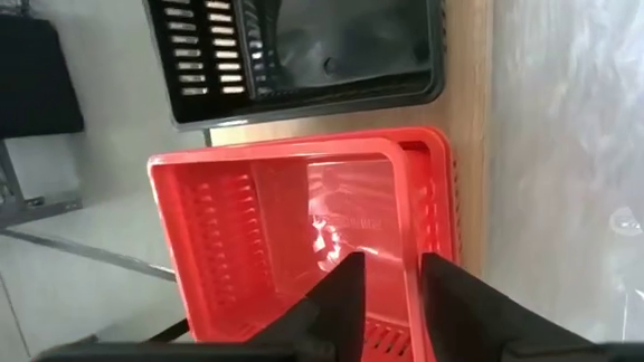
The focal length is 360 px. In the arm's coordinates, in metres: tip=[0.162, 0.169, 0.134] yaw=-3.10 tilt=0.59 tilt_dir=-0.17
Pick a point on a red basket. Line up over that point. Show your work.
Red basket: pixel (280, 246)
Where the gripper would land: (437, 237)
Error right in the picture ≈ -0.138 m
Error up in the picture ≈ -0.045 m
Picture right, in the arm's axes = (cos(yaw), sin(yaw)) = (cos(-3.10), sin(-3.10)) = (-0.999, -0.042)
Picture up, in the arm's axes = (-sin(yaw), cos(yaw)) = (0.042, -0.999)
Move = error right · picture right + error up · picture up = -0.138 · (-0.999, -0.042) + (-0.045) · (0.042, -0.999) = (0.136, 0.051) m
Target = tip + move = (0.162, 0.169) + (0.136, 0.051) = (0.298, 0.220) m
Distance to move = √(0.136² + 0.051²) = 0.145 m
Lined up before moving (within 0.02 m)? 0.145 ≥ 0.02, so no
